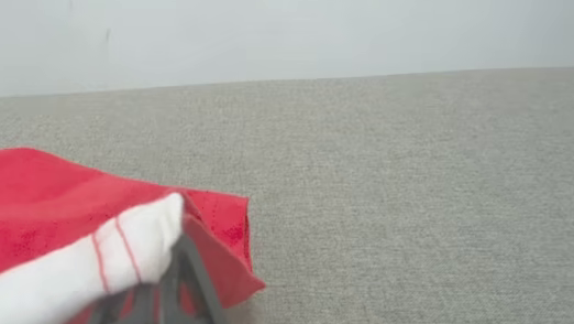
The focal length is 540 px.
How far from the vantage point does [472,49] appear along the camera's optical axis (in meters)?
0.621

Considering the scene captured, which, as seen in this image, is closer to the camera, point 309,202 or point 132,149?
point 309,202

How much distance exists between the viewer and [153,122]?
1.198 ft

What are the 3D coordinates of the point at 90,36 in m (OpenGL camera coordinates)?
(-0.212, 0.138, -0.575)

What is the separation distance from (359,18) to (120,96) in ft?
0.936

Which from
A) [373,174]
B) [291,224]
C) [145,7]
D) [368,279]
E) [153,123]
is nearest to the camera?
[368,279]

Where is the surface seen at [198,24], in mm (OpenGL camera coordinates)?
(-94, 144, -582)

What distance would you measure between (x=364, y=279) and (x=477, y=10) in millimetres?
443

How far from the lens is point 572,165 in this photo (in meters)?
0.329

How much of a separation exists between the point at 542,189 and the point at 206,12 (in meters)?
0.385

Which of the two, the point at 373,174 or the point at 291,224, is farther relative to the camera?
the point at 373,174

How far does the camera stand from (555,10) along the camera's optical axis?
610 millimetres

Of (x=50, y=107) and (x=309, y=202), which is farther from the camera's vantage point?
(x=50, y=107)

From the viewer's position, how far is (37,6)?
554 mm

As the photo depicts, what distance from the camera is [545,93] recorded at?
0.426 m

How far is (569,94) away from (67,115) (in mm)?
358

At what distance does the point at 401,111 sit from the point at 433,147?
0.173ft

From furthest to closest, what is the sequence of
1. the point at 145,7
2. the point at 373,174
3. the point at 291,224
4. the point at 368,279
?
the point at 145,7 > the point at 373,174 > the point at 291,224 > the point at 368,279

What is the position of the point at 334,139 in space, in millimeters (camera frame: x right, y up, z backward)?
(28, 13, -345)

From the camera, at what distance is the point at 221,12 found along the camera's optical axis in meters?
0.578

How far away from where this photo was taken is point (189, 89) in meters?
0.429

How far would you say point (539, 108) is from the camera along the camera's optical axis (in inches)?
15.69

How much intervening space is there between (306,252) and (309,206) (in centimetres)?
3.7
